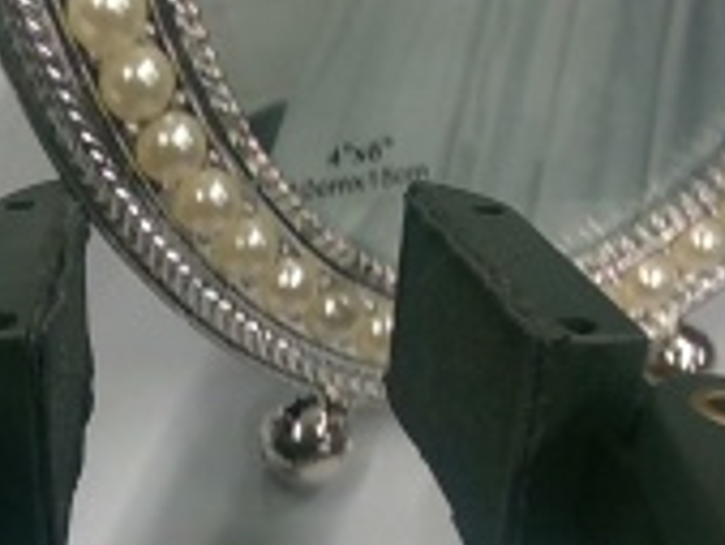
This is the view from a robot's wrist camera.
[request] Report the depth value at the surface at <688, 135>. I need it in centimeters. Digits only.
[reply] 14.6
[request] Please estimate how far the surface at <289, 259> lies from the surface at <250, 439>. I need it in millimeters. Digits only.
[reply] 41
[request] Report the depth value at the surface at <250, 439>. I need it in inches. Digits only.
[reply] 5.2
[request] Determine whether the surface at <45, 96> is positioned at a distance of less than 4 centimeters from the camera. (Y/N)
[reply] N.
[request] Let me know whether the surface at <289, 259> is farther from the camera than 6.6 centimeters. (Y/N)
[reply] Y.
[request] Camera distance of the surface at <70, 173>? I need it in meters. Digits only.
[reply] 0.084
